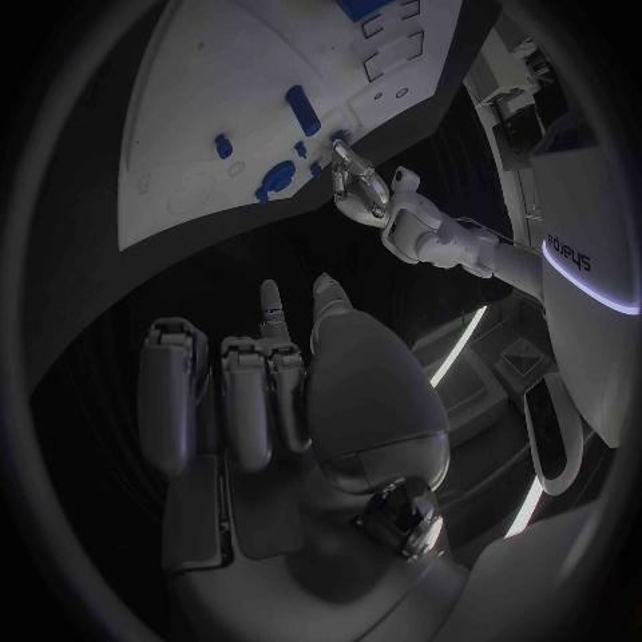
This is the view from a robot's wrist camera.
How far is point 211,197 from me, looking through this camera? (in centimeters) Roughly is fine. 20 cm
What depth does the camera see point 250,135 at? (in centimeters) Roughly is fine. 13 cm
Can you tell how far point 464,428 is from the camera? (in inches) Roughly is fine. 62 in
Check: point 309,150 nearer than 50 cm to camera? yes
